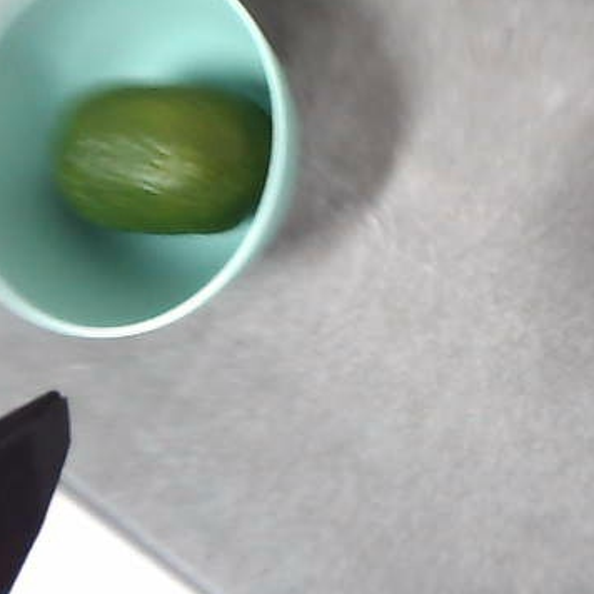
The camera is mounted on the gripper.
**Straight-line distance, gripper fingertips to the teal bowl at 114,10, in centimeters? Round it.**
19

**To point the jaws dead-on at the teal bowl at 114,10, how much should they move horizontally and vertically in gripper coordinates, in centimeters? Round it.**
left: 8, up: 5

